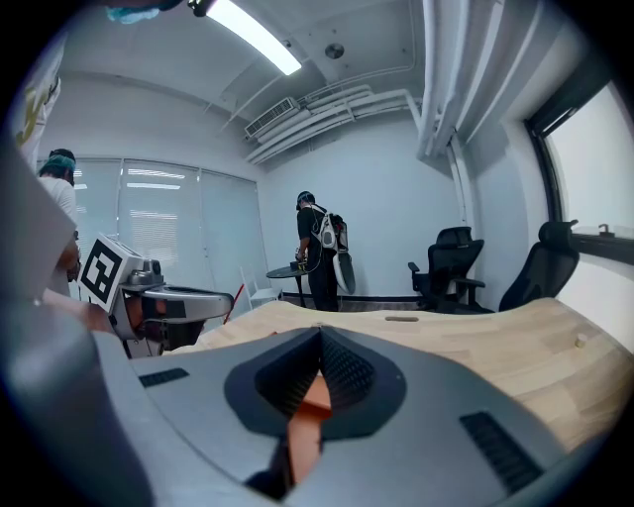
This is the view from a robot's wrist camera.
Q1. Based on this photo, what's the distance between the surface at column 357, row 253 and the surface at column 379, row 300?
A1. 0.79 m

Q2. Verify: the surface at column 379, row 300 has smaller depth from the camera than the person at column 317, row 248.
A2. No

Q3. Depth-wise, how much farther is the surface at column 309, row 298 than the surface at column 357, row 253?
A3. 0.42 m

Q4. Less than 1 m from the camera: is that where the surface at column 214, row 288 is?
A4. No

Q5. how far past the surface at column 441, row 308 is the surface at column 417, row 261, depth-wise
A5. 0.89 m

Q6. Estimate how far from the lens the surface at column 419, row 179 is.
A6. 1.66 m

